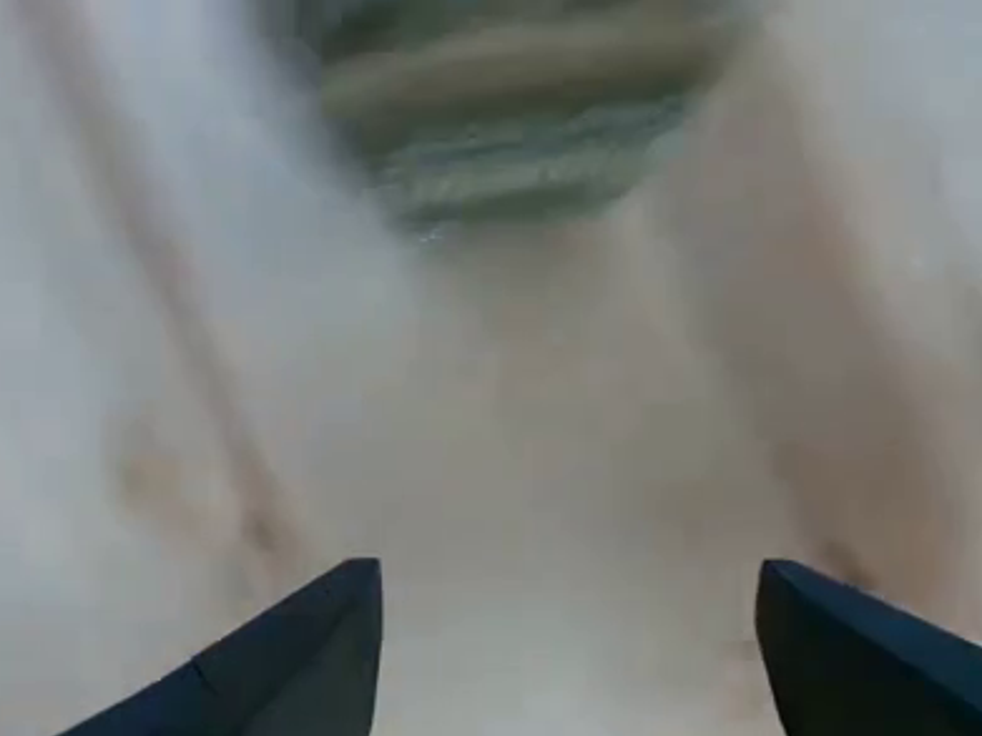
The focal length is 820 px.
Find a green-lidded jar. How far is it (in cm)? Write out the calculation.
Pixel: (501, 99)
Endpoints: (322, 111), (686, 111)
Apparent size = 686 - 322 = 364 px
Physical size ≈ 6.3 cm
Distance = focal length × physical size / apparent size = 820 × 6.3 / 364 = 14.2 cm
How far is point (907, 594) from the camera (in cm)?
15.2
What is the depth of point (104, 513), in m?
0.149
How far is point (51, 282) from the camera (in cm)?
14.4
